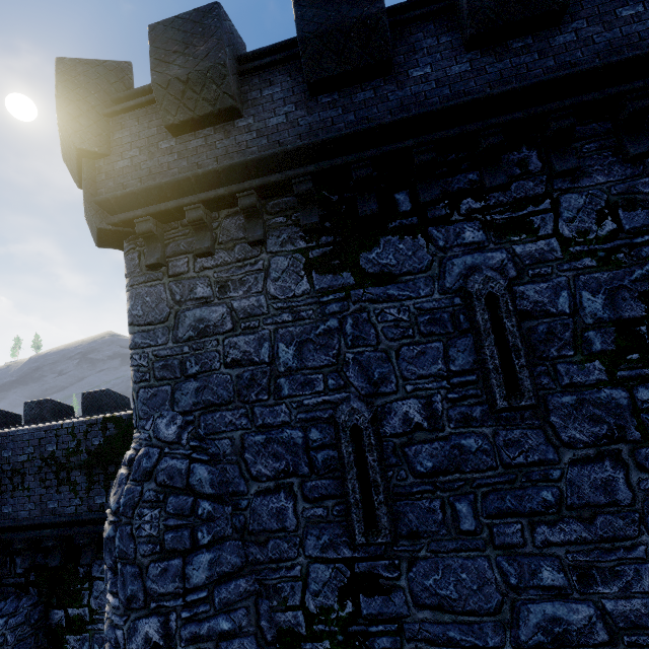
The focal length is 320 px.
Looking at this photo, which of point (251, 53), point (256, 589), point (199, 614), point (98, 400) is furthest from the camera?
point (98, 400)

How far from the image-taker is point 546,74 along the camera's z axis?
15.7 ft

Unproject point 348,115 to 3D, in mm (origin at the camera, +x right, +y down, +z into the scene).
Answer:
(387, -3403, 5273)

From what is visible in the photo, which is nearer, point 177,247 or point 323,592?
point 323,592

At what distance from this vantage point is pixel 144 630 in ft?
15.1

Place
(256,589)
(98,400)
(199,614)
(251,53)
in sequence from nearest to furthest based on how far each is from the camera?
(199,614)
(256,589)
(251,53)
(98,400)

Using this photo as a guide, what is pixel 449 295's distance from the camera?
510 cm

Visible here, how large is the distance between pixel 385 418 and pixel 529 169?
4.52 metres

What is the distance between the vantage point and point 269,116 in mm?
5539

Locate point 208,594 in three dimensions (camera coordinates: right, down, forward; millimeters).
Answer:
(-1721, 4005, 4809)

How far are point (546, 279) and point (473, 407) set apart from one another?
7.26 feet

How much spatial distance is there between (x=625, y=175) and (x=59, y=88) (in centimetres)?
949

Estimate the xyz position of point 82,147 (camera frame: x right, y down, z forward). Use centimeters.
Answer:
(-432, -316, 580)

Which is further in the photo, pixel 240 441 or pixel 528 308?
pixel 240 441

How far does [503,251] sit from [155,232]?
5968mm

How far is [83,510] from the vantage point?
860cm

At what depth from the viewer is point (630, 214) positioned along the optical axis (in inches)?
189

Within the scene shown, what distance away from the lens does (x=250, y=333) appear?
5617mm

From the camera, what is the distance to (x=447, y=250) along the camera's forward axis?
520cm

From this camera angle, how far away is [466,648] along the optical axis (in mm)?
4465

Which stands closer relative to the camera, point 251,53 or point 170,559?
point 170,559

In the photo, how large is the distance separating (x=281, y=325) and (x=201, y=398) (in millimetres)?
1892

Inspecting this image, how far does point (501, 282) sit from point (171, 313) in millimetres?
5576
